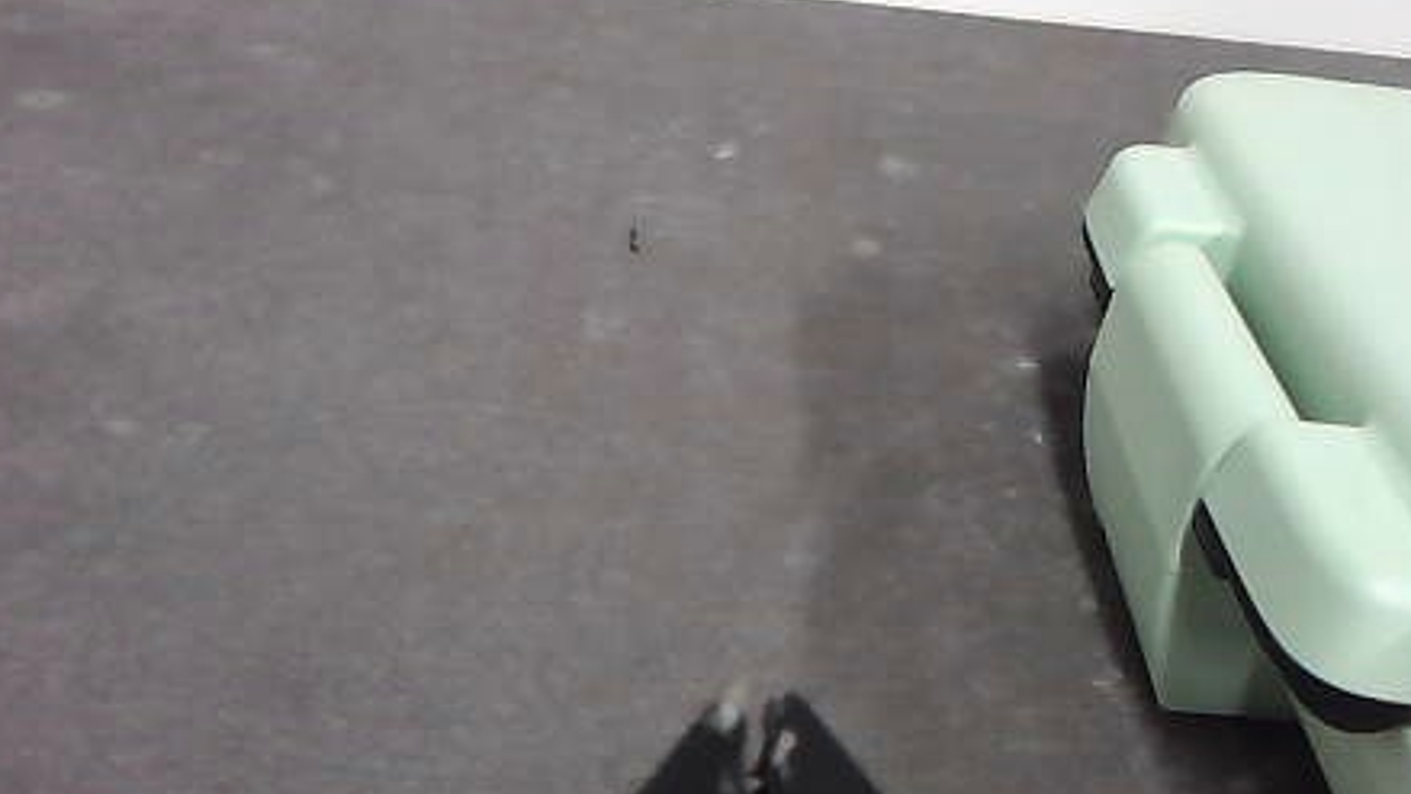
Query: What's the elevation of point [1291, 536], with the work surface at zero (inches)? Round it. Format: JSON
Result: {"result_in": 3}
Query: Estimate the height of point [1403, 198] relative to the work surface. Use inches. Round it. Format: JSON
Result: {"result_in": 3}
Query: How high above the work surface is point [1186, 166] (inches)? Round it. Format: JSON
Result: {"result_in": 3}
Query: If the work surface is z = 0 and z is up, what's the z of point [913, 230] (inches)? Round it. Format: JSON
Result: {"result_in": 0}
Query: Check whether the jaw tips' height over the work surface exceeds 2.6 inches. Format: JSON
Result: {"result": true}
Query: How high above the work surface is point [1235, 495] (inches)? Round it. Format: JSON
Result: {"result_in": 3}
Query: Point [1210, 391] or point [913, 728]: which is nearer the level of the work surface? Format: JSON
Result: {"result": "point [913, 728]"}
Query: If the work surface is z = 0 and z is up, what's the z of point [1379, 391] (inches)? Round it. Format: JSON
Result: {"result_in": 3}
